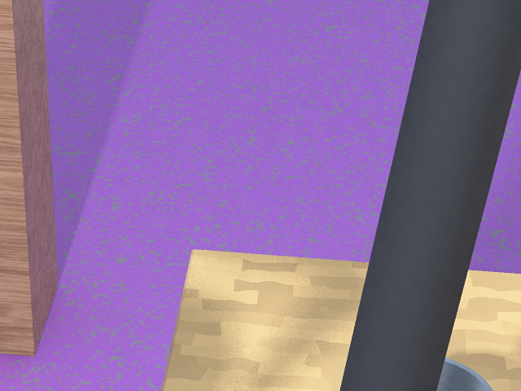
Query: Not the pixel distance, the real one: how far is the spot at (248, 251) from the spot at (442, 381) in metres? Just the number.
Result: 1.84
Query: If I'm looking through this camera, how far away is the spot at (189, 112) in metres? Just the number.
Result: 3.13
Query: Guess how far the spot at (442, 381) is from the lens. In metres, please. Just the number.
Result: 0.93
Query: Measure how far the spot at (189, 112) and the spot at (474, 171) are from each other. In metres, please. Just the number.
Result: 2.49
